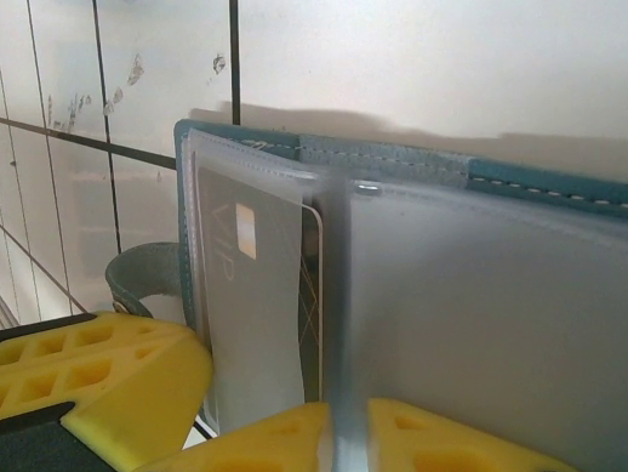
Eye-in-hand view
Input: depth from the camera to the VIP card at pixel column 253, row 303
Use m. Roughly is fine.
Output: 0.11 m
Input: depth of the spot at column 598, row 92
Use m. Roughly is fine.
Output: 0.06 m
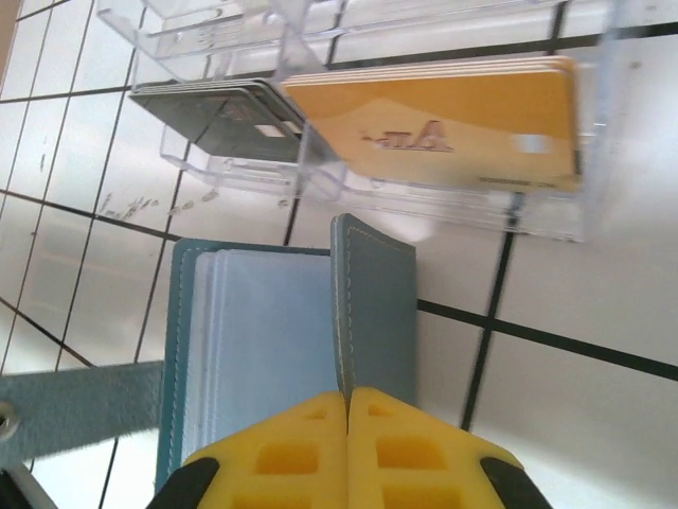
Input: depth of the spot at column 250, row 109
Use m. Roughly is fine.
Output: 0.16 m
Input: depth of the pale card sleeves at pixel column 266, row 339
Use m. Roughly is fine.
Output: 0.12 m
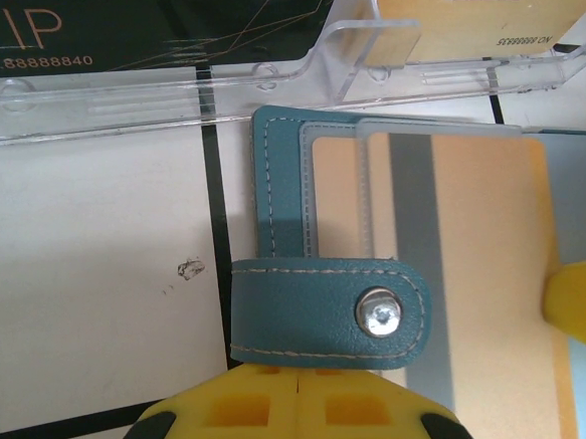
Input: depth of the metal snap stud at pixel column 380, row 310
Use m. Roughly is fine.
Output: 0.07 m
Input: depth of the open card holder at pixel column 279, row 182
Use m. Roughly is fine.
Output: 0.10 m
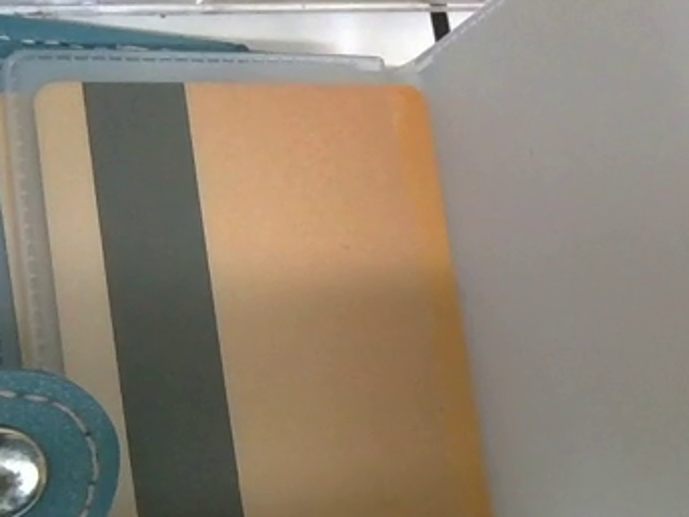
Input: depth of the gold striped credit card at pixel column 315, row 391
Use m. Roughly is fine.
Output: 0.11 m
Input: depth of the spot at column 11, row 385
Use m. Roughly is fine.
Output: 0.08 m
